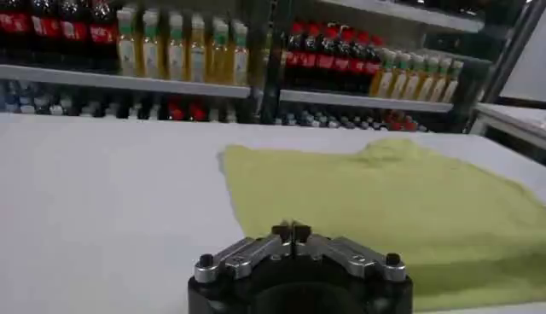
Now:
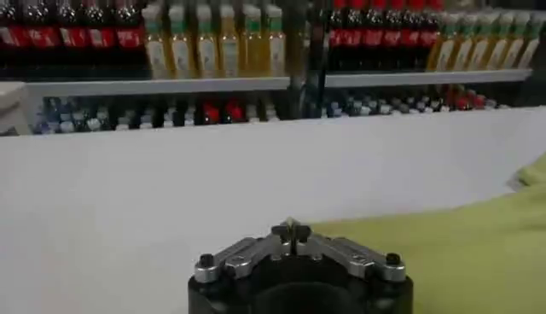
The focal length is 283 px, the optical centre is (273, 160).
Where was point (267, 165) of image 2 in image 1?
[212, 155]
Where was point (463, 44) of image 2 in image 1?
[400, 77]
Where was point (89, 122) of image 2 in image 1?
[51, 108]
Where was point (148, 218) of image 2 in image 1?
[114, 182]
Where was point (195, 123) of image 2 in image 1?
[160, 119]
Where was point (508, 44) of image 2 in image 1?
[435, 82]
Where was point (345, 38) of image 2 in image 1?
[301, 59]
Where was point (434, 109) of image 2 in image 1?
[375, 129]
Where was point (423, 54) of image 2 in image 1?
[367, 81]
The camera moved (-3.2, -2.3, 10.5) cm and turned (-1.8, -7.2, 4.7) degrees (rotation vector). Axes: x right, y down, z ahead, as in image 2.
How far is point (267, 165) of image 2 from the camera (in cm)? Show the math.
In image 1: (212, 155)
Lens distortion: small
Without the rotation = (212, 155) rotated by (1.8, 7.2, -4.7) degrees = (248, 150)
Parallax in x = 248 − 267 = -19 px
Pixels from centre = 248 − 273 = -25 px
Depth = (focal length × move right − pixels from centre × move ahead) / parallax = (283 × (-3.2) − (-25) × 10.5) / (-19) = (-905.6 − (-262.5)) / (-19) = -643.1 / (-19) = 33.8 cm
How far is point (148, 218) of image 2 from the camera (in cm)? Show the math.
In image 1: (114, 182)
Lens distortion: small
Without the rotation = (114, 182) rotated by (1.8, 7.2, -4.7) degrees = (160, 183)
Parallax in y = 183 − 218 = -35 px
Pixels from centre = 183 − 160 = 23 px
Depth = (focal length × move down − pixels from centre × move ahead) / parallax = (283 × (-2.3) − 23 × 10.5) / (-35) = (-650.9 − 241.5) / (-35) = -892.4 / (-35) = 25.5 cm
